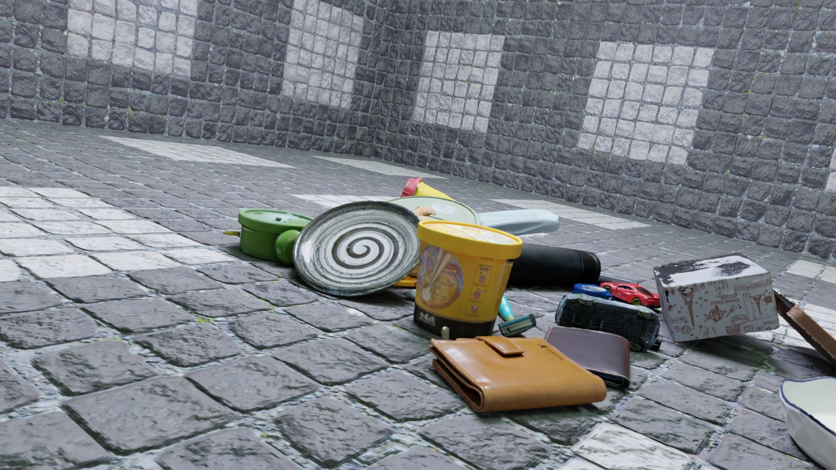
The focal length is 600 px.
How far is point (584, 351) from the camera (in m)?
0.642
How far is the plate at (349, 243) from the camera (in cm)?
78.8
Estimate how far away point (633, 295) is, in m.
0.959
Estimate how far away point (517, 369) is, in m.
0.534
